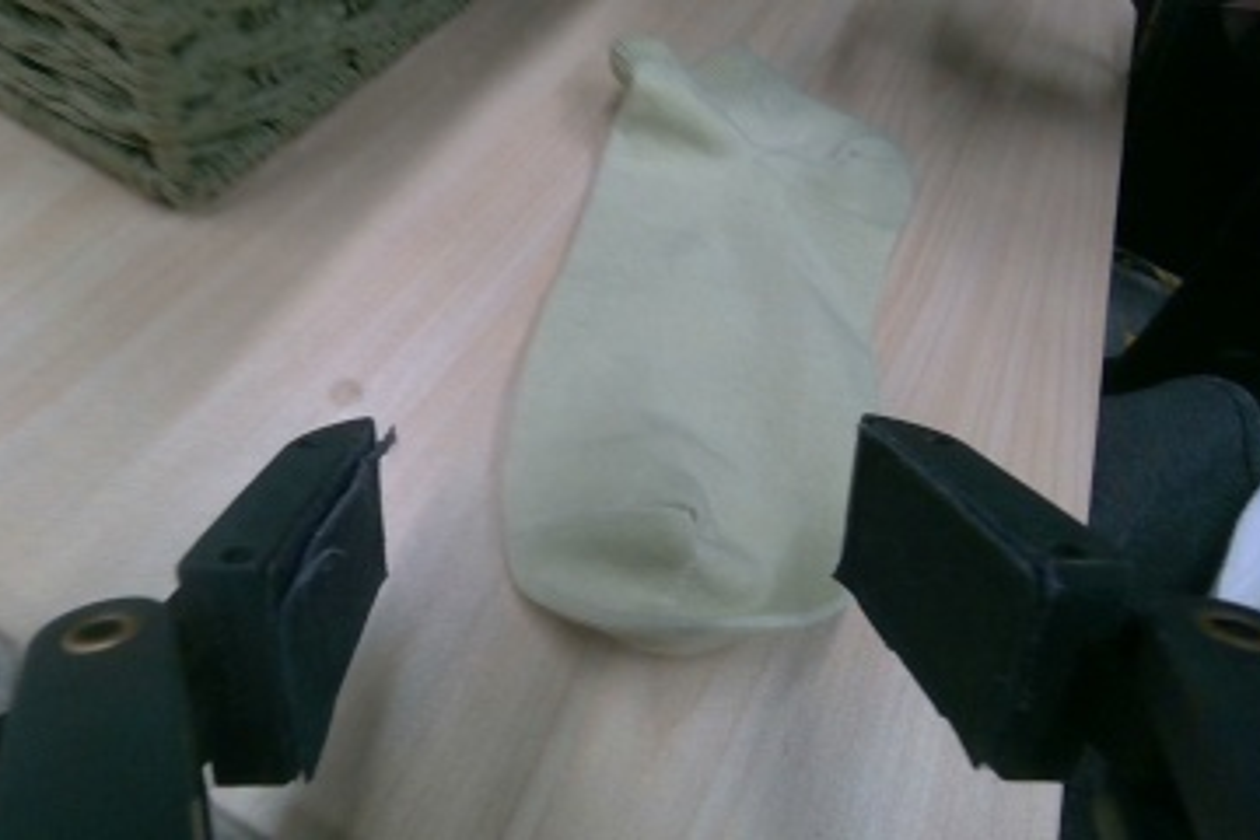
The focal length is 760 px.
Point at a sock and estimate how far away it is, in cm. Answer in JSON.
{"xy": [698, 379], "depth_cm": 16.6}
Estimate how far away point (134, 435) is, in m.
0.130
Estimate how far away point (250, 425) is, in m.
0.136
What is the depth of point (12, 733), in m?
0.053
